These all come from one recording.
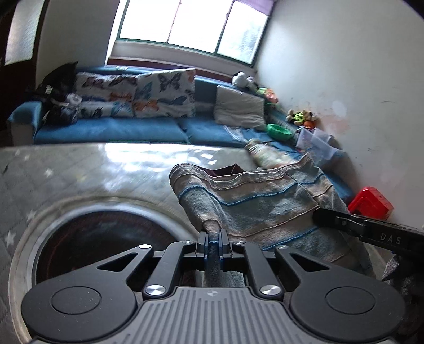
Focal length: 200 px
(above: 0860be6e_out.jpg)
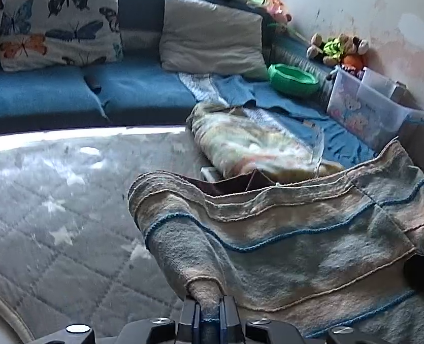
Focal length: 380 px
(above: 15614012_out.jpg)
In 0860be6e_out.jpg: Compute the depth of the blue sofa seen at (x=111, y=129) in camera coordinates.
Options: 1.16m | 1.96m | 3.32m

1.16m

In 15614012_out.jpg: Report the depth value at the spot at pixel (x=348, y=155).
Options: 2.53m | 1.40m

1.40m

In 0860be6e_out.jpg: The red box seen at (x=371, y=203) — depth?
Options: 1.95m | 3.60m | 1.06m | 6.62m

1.06m

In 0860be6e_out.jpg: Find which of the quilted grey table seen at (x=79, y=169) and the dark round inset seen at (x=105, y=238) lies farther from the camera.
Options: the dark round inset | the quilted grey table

the quilted grey table

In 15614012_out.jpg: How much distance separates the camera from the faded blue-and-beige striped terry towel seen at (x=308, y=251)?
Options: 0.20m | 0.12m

0.20m

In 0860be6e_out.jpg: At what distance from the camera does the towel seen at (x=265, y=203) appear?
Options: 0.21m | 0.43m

0.21m

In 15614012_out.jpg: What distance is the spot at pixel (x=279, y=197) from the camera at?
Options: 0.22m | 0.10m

0.22m

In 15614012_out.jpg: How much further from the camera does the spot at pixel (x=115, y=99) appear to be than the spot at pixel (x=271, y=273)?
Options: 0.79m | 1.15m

1.15m

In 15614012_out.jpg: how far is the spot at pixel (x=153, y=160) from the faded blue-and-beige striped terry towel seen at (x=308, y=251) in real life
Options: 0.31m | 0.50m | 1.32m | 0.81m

0.31m

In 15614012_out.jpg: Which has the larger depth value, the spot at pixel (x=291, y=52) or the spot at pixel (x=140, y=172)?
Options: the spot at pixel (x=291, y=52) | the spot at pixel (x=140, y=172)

the spot at pixel (x=291, y=52)

